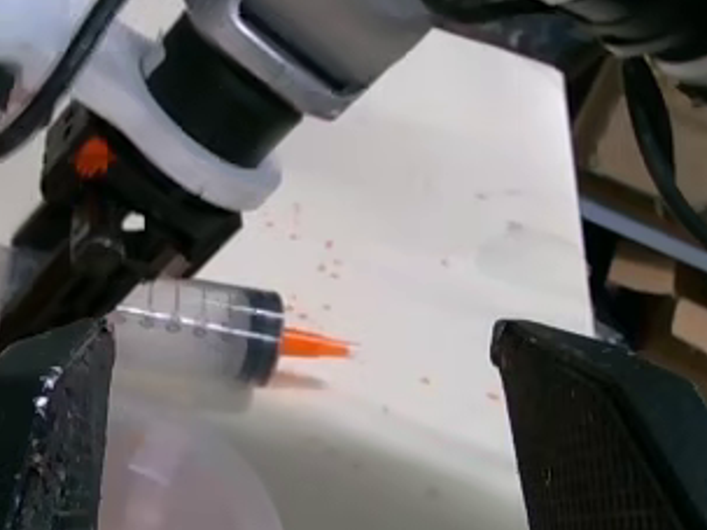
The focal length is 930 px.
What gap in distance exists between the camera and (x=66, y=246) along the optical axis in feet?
0.843

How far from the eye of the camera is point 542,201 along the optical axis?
55.3cm

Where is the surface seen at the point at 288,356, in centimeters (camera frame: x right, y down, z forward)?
(-2.6, 3.5, 35.5)

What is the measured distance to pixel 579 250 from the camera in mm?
521

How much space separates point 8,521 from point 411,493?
0.282 metres

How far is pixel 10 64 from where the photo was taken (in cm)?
22.1

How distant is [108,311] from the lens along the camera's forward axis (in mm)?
272

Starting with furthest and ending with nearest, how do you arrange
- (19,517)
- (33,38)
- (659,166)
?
(659,166), (33,38), (19,517)

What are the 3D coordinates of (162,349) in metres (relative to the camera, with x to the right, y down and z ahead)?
(-0.064, 0.028, 0.305)

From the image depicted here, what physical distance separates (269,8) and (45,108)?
0.061 meters

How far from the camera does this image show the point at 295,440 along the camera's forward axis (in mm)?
332

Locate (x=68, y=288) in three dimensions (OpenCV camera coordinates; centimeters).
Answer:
(-8.2, 0.7, 25.9)

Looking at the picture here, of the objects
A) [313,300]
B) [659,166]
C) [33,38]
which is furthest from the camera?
[313,300]

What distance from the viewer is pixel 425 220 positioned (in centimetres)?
48.9

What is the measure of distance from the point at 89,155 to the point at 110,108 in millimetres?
15

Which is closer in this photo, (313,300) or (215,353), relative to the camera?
(215,353)

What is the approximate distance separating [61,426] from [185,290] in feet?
0.782

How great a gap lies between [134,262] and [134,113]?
1.71 inches

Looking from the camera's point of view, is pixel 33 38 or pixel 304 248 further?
pixel 304 248

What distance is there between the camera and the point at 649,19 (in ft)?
0.778

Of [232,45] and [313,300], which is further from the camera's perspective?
[313,300]

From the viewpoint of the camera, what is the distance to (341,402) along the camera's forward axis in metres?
0.356
